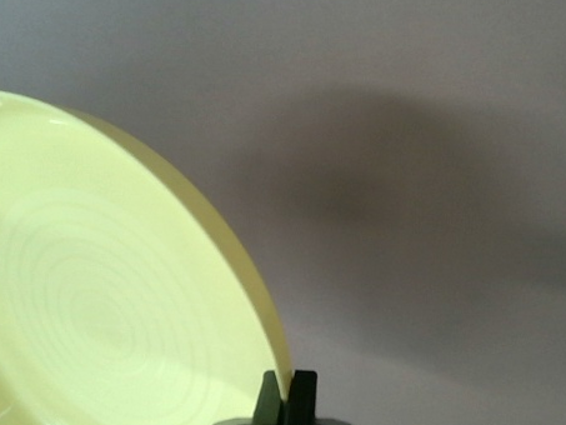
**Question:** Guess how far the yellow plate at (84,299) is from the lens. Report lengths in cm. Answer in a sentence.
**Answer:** From where the picture was taken, the yellow plate at (84,299) is about 20.0 cm away.

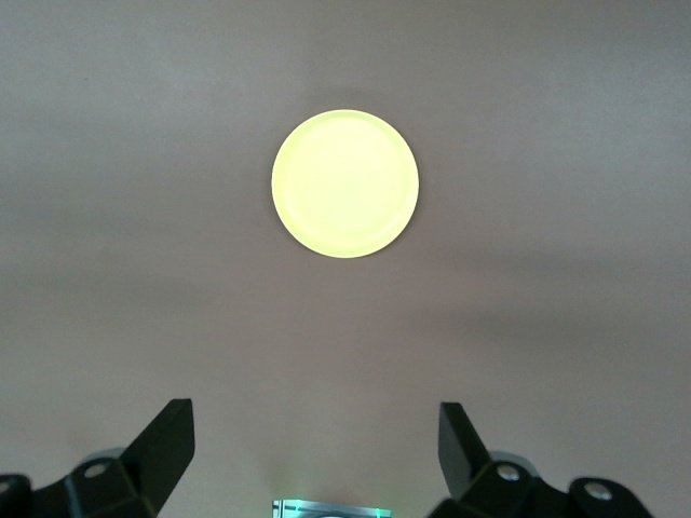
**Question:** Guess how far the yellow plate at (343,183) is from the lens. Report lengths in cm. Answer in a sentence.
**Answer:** From where the picture was taken, the yellow plate at (343,183) is about 54.2 cm away.

